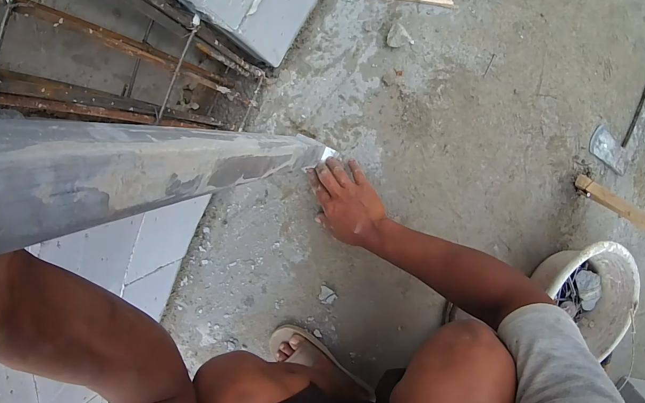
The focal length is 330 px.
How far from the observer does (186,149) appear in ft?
0.532

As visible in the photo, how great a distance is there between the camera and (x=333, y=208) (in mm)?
515

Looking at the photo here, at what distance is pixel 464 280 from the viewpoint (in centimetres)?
35.6

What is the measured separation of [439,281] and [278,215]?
33.0 centimetres

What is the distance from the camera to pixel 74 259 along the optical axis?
0.993ft

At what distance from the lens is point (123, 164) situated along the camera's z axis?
0.118 meters

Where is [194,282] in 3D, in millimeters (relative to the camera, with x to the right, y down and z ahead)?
(-280, 184, 666)

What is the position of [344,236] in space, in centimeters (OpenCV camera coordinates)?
(3.5, 5.6, 51.4)

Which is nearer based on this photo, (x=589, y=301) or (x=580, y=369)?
(x=580, y=369)

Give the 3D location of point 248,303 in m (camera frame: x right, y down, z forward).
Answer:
(-0.153, 0.215, 0.646)

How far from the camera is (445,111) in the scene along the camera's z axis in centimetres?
52.6

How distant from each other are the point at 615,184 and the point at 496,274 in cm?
45.8

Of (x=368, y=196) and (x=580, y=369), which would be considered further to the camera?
(x=368, y=196)

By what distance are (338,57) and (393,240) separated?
34.5cm

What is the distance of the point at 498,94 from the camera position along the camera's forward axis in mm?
507

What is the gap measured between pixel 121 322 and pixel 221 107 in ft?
1.677

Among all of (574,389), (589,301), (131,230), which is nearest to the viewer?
(574,389)

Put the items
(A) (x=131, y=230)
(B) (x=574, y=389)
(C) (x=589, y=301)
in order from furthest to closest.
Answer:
(C) (x=589, y=301), (A) (x=131, y=230), (B) (x=574, y=389)

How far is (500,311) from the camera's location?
0.311 metres

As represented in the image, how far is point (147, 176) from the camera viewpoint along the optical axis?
0.137m

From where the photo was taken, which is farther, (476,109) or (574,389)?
(476,109)

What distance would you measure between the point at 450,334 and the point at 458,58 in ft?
1.551

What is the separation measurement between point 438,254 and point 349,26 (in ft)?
1.424
